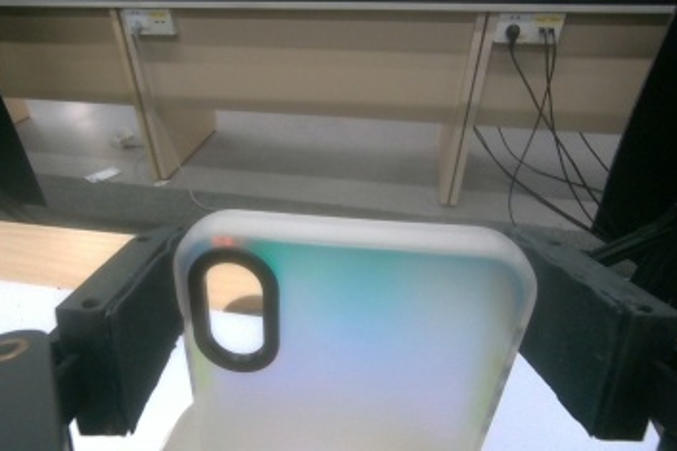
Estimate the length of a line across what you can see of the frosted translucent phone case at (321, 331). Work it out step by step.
True size ≈ 6.7 cm
Opposite edges: (186, 331), (522, 331)
Apparent size = 522 − 186 = 336 px
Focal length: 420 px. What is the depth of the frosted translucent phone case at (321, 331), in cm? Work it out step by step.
Distance = focal length × true size ÷ apparent size = 420 × 6.7 ÷ 336 = 8.4 cm
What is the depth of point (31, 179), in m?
1.329
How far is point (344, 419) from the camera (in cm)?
9.4
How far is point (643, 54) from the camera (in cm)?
121.4
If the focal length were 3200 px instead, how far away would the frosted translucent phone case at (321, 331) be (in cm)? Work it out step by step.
Distance = focal length × true size ÷ apparent size = 3200 × 6.7 ÷ 336 = 63.8 cm
